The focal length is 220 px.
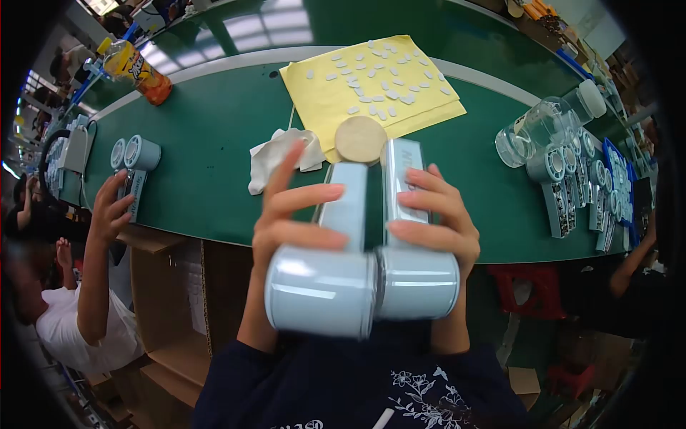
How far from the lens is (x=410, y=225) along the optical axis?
0.140m

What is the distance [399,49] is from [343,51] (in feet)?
0.316

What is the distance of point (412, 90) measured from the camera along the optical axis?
279 millimetres

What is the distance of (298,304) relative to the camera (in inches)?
4.07

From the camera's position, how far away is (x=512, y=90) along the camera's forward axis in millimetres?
548

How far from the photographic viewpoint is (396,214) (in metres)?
0.162

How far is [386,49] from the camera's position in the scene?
286 mm

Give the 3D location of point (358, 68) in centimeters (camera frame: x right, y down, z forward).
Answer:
(3.2, -21.9, 28.4)

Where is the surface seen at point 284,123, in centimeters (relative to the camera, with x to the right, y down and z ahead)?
(-7.3, -12.2, 28.4)

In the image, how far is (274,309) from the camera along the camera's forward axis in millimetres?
105

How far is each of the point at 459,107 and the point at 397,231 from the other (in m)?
0.263

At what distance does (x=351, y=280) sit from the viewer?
4.29 inches

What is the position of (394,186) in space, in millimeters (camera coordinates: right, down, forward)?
(46, -20, 170)

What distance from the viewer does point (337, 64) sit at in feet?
0.929
